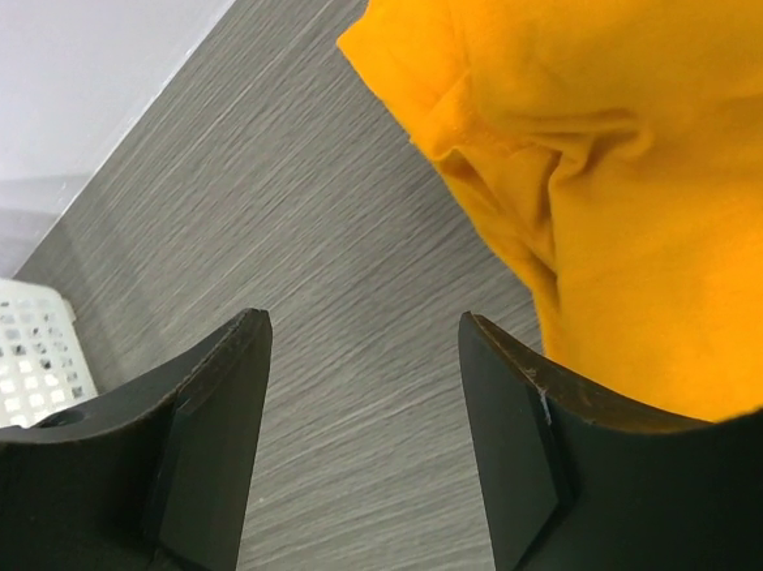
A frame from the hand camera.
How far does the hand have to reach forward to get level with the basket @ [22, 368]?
It's 6.0cm.

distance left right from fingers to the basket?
20.0cm left, roughly.

